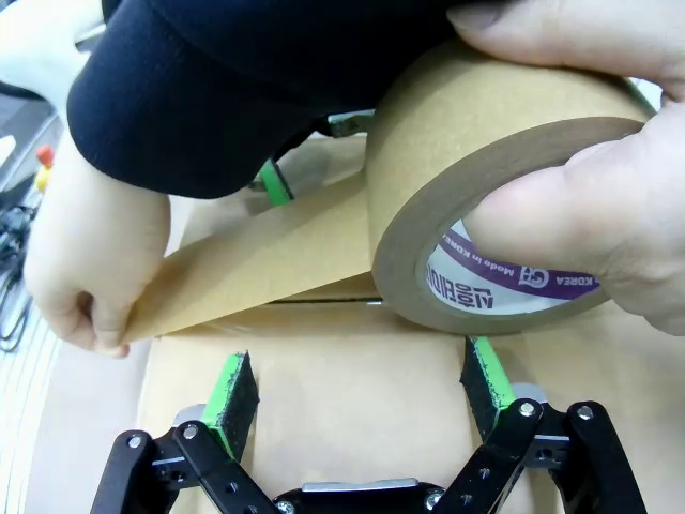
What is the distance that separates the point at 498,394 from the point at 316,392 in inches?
2.78

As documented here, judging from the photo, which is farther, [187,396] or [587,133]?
[187,396]

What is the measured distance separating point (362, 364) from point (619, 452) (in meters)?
0.100

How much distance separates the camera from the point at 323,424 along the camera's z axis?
0.138 m

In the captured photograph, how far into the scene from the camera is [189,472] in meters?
0.089

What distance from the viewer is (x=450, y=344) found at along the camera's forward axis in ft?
0.484

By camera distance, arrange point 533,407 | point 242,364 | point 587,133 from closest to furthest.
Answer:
1. point 587,133
2. point 533,407
3. point 242,364

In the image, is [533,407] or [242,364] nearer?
[533,407]

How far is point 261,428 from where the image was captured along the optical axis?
0.461 ft

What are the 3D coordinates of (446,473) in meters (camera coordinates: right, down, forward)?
(0.038, 0.071, 0.118)

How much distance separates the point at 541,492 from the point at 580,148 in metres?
0.110

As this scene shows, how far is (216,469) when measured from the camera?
8.0 centimetres

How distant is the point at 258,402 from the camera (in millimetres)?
144

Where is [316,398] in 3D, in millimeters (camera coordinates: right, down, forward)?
(-7, 50, 144)

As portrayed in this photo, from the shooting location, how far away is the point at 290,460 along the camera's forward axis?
0.131 metres

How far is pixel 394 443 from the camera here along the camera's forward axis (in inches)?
5.07

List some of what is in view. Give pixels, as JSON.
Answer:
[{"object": "tape strip", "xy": [257, 263]}]
